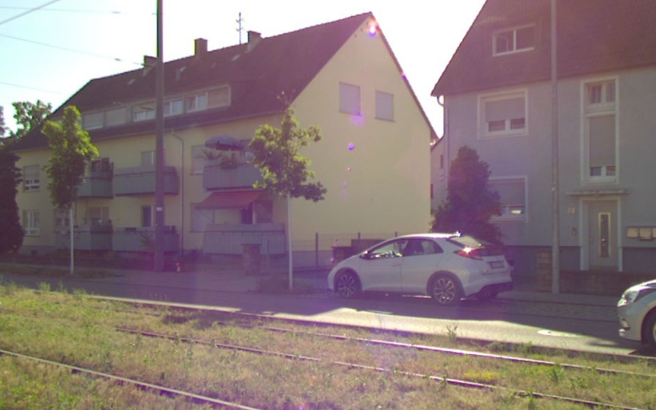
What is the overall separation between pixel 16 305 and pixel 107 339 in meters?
5.83

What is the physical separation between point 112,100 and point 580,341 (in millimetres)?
40558

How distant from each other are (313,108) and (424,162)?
9115 mm

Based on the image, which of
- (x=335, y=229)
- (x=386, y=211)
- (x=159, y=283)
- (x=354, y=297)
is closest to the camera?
(x=354, y=297)

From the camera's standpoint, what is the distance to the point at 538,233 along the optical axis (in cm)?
2364

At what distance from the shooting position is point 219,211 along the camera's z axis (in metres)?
31.7

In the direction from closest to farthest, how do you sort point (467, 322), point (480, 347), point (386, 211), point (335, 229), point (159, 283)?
point (480, 347) → point (467, 322) → point (159, 283) → point (335, 229) → point (386, 211)

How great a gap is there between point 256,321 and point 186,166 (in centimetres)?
2367

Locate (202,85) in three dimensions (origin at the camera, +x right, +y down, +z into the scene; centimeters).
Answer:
(-690, -637, 4031)

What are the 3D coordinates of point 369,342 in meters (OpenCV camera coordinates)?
(0.58, 1.84, 10.04)

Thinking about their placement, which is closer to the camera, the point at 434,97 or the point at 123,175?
the point at 434,97

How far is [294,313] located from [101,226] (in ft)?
93.3

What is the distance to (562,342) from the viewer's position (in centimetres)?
1065

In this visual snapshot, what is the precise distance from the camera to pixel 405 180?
38.0 m

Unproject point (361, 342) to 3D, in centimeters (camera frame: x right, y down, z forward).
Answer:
(46, 185, 1008)

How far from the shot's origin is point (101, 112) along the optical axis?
41.1 m

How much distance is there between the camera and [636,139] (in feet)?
71.1

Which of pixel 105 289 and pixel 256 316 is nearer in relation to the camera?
pixel 256 316

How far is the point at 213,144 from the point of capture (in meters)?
34.8

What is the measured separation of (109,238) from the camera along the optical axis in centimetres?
4000

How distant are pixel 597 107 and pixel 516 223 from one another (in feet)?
14.6

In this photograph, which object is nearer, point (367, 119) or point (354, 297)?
point (354, 297)

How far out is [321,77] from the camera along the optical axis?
33.3m
